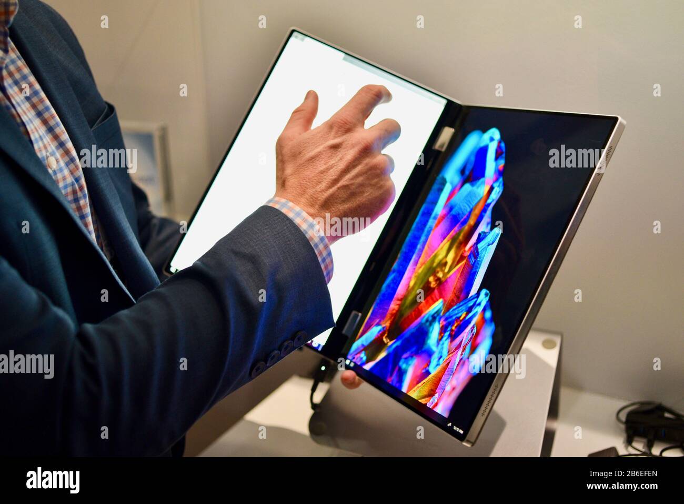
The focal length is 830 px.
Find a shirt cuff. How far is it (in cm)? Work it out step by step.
Location: (308, 232)
Edge pixels: (281, 198), (332, 277)
Span in the image = √((332 − 281)² + (277 − 198)²) = 94 px
Physical span ≈ 8.4 cm
Depth = focal length × physical span / span in the image = 830 × 8.4 / 94 = 74.2 cm
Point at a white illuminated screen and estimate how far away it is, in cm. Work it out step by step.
Location: (271, 120)
Edge pixels: (175, 270), (383, 73)
Span in the image = √((383 − 175)² + (270 − 73)²) = 286 px
Physical span ≈ 31.6 cm
Depth = focal length × physical span / span in the image = 830 × 31.6 / 286 = 91.7 cm
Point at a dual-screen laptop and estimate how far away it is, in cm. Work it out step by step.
Location: (430, 230)
Edge pixels: (259, 94), (536, 313)
Span in the image = √((536 − 259)² + (313 − 94)²) = 353 px
Physical span ≈ 35.1 cm
Depth = focal length × physical span / span in the image = 830 × 35.1 / 353 = 82.5 cm
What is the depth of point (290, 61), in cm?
91.9
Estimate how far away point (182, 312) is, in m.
0.681
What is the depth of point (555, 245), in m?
0.750
